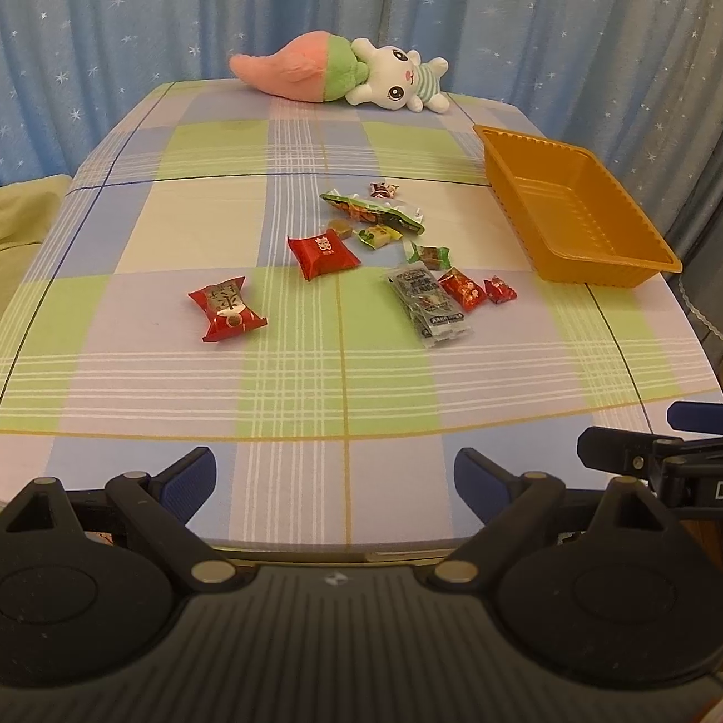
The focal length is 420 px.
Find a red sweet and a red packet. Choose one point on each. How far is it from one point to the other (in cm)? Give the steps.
Red sweet: pixel (319, 254), depth ≈ 36.3 cm
Red packet: pixel (455, 282), depth ≈ 37.0 cm
Offset across the image ≈ 12.7 cm
Depth offset = 37.0 - 36.3 = 0.7 cm
Total distance = sqrt(offset across the image^2 + depth offset^2) = sqrt(12.7^2 + 0.7^2) = 12.7 cm
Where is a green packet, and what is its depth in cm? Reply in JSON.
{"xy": [362, 209], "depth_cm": 41.6}
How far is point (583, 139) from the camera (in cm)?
87.5
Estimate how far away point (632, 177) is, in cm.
104.3
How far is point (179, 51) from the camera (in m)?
0.685
